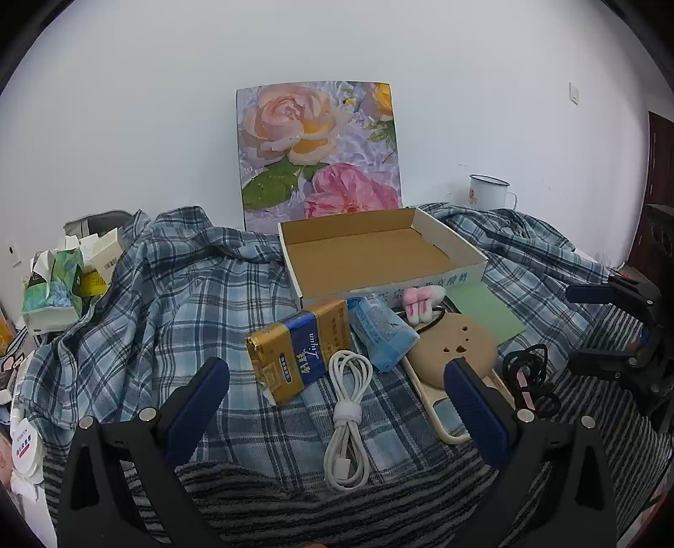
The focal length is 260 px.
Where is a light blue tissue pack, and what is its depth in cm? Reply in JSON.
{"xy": [381, 332], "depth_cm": 20.7}
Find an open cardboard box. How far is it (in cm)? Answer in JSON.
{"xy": [379, 257], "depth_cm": 36.3}
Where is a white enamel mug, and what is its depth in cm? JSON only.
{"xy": [488, 192], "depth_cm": 49.0}
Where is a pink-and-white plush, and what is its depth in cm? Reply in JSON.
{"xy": [421, 302], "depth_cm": 23.5}
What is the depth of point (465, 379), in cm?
9.8
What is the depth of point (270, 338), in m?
0.167
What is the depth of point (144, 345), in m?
0.207
